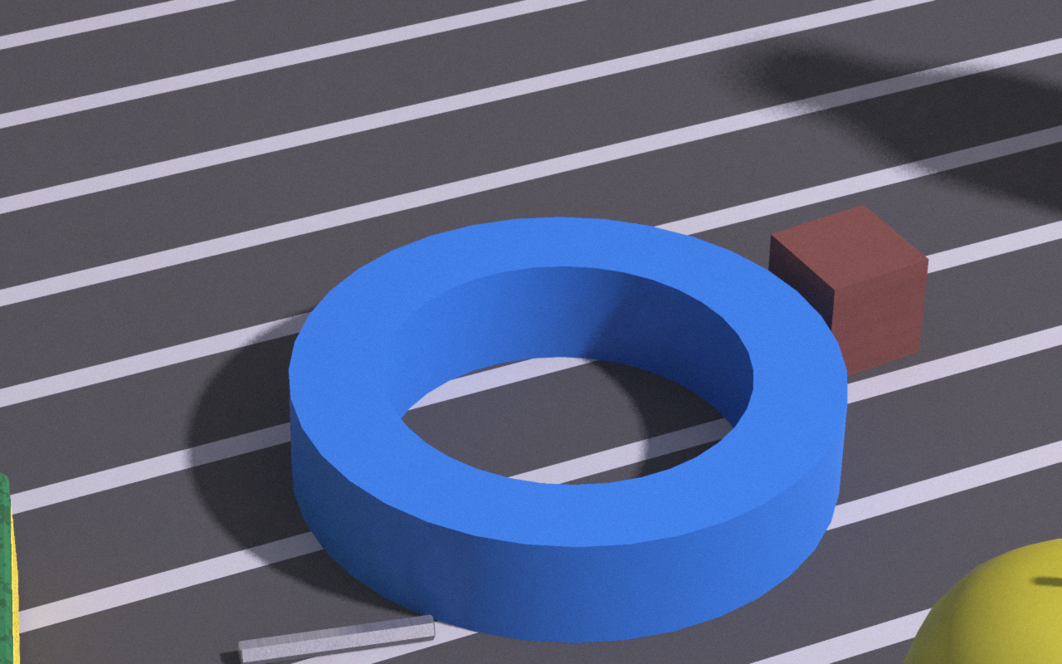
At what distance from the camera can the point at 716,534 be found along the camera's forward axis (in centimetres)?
62.0

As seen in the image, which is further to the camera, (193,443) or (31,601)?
(193,443)

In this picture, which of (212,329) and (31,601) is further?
(212,329)

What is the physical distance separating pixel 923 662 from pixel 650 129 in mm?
252

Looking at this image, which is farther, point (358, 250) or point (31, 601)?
point (358, 250)

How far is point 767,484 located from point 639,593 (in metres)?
0.03

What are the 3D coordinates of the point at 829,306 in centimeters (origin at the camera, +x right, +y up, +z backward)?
(6.4, 0.5, -68.7)

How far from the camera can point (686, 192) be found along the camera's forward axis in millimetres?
759

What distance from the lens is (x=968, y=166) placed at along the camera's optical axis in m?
0.77

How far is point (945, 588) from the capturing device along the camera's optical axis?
0.64m

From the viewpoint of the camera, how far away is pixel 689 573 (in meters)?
0.62

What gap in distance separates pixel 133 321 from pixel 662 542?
0.15 m

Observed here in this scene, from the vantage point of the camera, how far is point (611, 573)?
24.29 inches

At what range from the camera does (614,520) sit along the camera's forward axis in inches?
24.37

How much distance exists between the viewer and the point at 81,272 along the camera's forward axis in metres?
0.73

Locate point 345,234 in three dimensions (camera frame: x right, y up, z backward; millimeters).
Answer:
(-43, 22, -742)

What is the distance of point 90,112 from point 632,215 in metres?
0.14
